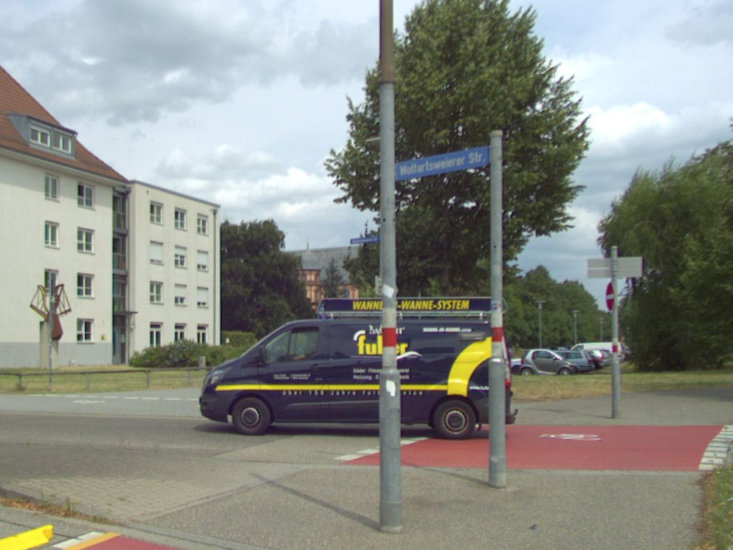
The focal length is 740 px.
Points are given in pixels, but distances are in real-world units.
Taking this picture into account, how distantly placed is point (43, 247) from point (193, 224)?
1543cm

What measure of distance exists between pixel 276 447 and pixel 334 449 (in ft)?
2.76

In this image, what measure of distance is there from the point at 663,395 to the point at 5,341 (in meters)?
30.5

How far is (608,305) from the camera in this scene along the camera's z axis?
55.0 ft

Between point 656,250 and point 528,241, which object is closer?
point 528,241

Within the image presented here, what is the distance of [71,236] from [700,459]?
38.5 m

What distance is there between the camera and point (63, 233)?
41043 mm

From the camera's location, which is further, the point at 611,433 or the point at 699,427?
the point at 699,427

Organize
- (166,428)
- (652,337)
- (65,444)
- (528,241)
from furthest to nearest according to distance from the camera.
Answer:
(652,337)
(528,241)
(166,428)
(65,444)

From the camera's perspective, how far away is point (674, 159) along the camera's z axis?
3949cm

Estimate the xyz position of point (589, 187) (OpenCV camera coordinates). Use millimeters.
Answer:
(6084, -2357, 22574)

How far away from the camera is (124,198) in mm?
47713

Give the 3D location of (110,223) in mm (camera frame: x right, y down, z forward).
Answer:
(-16226, -3280, 45043)

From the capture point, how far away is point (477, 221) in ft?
75.6

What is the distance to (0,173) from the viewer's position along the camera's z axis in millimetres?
36878

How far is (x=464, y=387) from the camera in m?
12.2

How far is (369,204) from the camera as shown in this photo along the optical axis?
22.9 metres

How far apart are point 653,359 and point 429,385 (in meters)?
36.2

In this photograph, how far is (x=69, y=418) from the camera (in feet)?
50.2

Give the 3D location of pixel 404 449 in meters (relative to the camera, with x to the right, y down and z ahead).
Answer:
(0.51, 2.40, 10.60)

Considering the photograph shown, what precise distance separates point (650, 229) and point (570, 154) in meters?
19.8

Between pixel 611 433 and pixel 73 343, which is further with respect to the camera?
pixel 73 343

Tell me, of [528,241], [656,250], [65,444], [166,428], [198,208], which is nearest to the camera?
[65,444]
